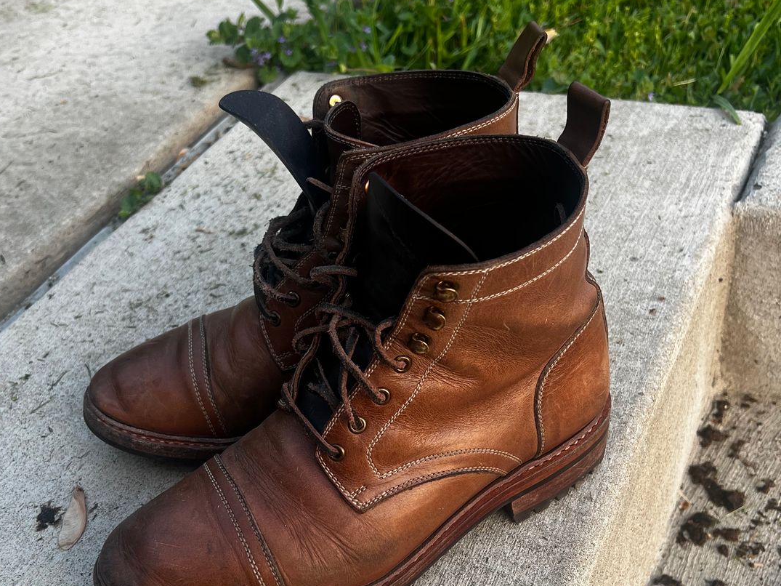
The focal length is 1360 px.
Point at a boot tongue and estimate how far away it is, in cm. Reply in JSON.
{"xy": [380, 281], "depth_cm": 62.8}
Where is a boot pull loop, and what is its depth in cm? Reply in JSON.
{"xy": [583, 121], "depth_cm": 65.5}
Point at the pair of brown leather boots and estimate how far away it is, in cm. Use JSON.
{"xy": [368, 363], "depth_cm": 62.6}
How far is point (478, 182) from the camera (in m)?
0.655
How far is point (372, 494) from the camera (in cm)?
63.2
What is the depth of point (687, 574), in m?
0.824
